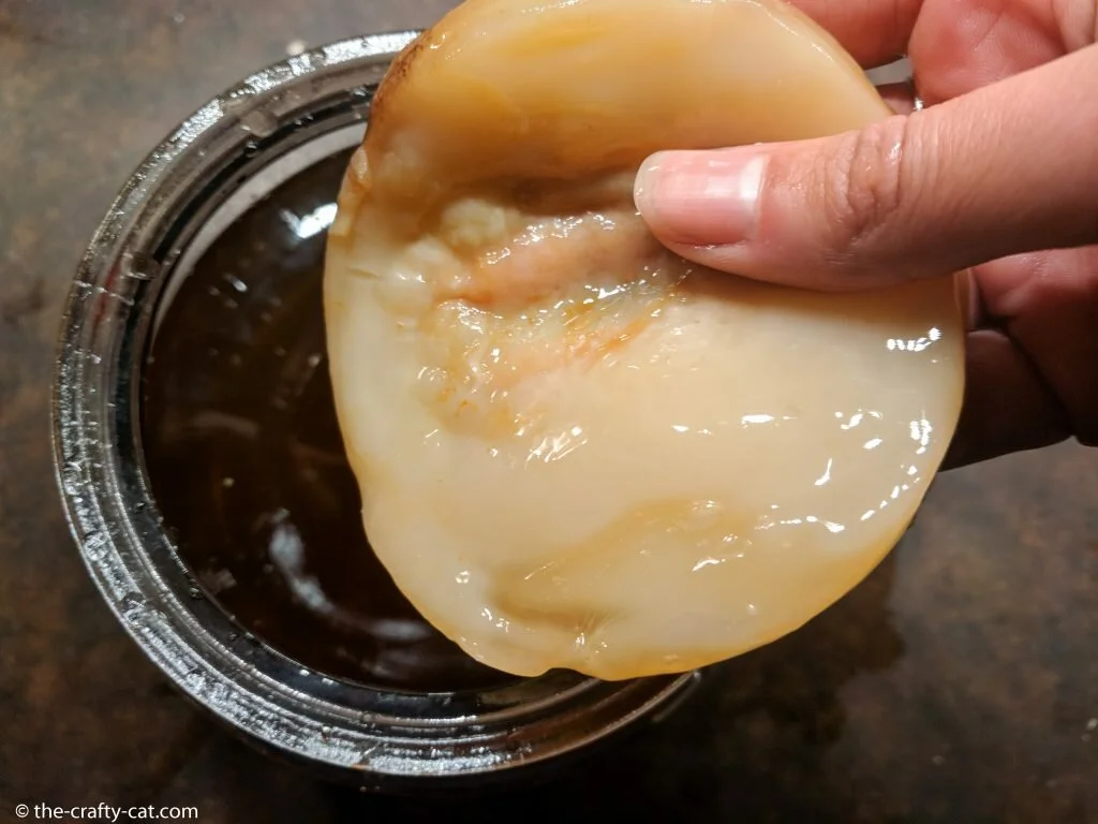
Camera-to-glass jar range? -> 9.4 inches
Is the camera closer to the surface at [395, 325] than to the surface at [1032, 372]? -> yes
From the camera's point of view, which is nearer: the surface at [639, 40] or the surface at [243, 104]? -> the surface at [639, 40]
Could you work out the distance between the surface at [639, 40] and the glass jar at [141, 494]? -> 4.2 inches
